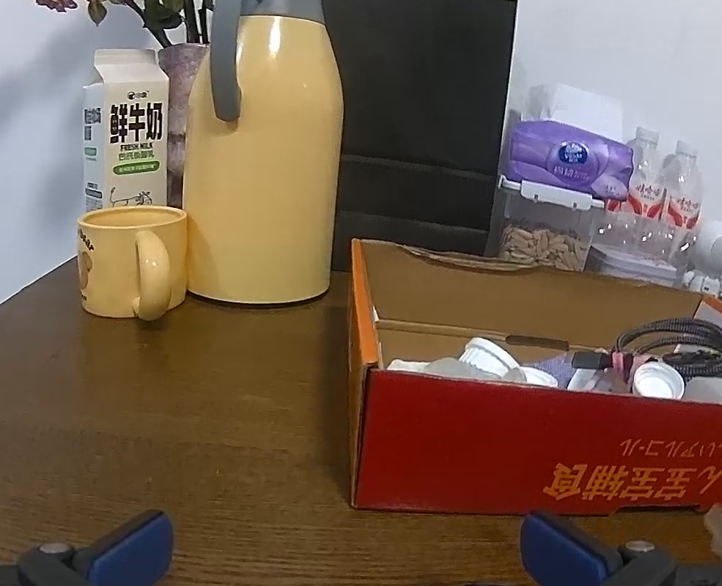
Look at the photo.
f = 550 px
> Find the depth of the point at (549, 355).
The point at (549, 355) appears at a camera distance of 43.5 centimeters.
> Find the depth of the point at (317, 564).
The point at (317, 564) appears at a camera distance of 19.7 centimeters.
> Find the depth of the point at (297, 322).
The point at (297, 322) appears at a camera distance of 43.8 centimeters.
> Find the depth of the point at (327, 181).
The point at (327, 181) appears at a camera distance of 47.6 centimeters.
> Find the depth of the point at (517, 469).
The point at (517, 469) appears at a camera distance of 22.2 centimeters.
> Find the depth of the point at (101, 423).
The point at (101, 423) appears at a camera distance of 27.5 centimeters.
